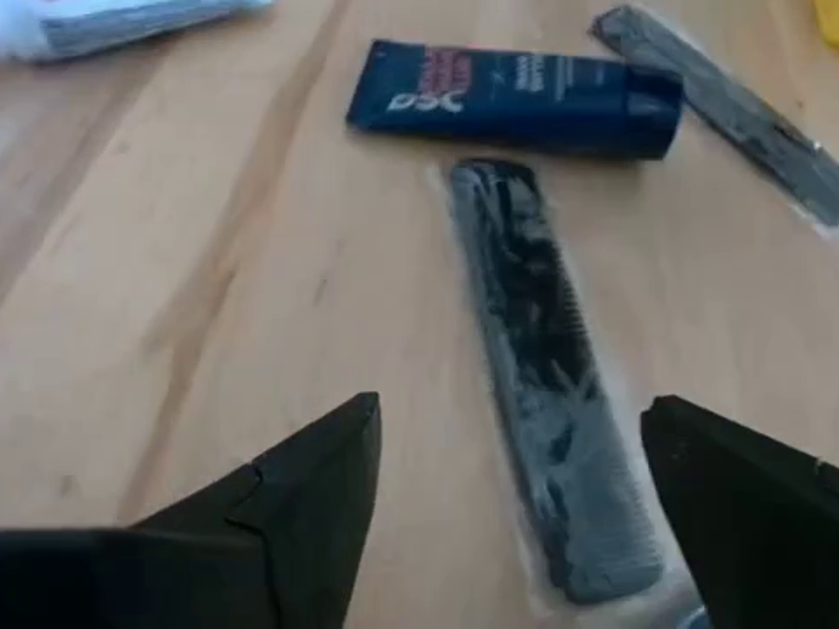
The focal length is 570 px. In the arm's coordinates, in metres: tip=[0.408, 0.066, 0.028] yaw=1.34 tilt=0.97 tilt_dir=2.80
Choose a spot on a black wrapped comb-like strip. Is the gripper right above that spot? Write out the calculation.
Black wrapped comb-like strip: pixel (539, 418)
Spot straight below the gripper: (480, 469)
Gap right in the image ≈ 0.014 m
Gap up in the image ≈ 0.013 m
Image right, in the arm's axes = (cos(yaw), sin(yaw)) = (cos(1.34), sin(1.34)) = (0.229, 0.973)
Image up, in the arm's axes = (-sin(yaw), cos(yaw)) = (-0.973, 0.229)
Move = gap right * image right + gap up * image up = 0.014 * (0.229, 0.973) + 0.013 * (-0.973, 0.229) = (-0.009, 0.017) m
Target = tip + move = (0.408, 0.066) + (-0.009, 0.017) = (0.399, 0.083) m
Distance to move = sqrt((-0.009)^2 + 0.017^2) = 0.019 m
Lined up (within 0.02 m)? 0.019 < 0.02, so yes
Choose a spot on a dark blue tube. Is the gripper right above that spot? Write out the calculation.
Dark blue tube: pixel (504, 98)
Spot straight below the gripper: (480, 469)
Gap right in the image ≈ 0.004 m
Gap up in the image ≈ 0.108 m
Image right, in the arm's axes = (cos(yaw), sin(yaw)) = (cos(1.34), sin(1.34)) = (0.229, 0.973)
Image up, in the arm's axes = (-sin(yaw), cos(yaw)) = (-0.973, 0.229)
Move = gap right * image right + gap up * image up = 0.004 * (0.229, 0.973) + 0.108 * (-0.973, 0.229) = (-0.104, 0.029) m
Target = tip + move = (0.408, 0.066) + (-0.104, 0.029) = (0.304, 0.095) m
Distance to move = sqrt((-0.104)^2 + 0.029^2) = 0.108 m
Lined up (within 0.02 m)? 0.108 >= 0.02, so no
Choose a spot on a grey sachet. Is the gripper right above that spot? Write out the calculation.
Grey sachet: pixel (733, 114)
Spot straight below the gripper: (480, 469)
Gap right in the image ≈ 0.102 m
Gap up in the image ≈ 0.145 m
Image right, in the arm's axes = (cos(yaw), sin(yaw)) = (cos(1.34), sin(1.34)) = (0.229, 0.973)
Image up, in the arm's axes = (-sin(yaw), cos(yaw)) = (-0.973, 0.229)
Move = gap right * image right + gap up * image up = 0.102 * (0.229, 0.973) + 0.145 * (-0.973, 0.229) = (-0.118, 0.132) m
Target = tip + move = (0.408, 0.066) + (-0.118, 0.132) = (0.290, 0.198) m
Distance to move = sqrt((-0.118)^2 + 0.132^2) = 0.177 m
Lined up (within 0.02 m)? 0.177 >= 0.02, so no
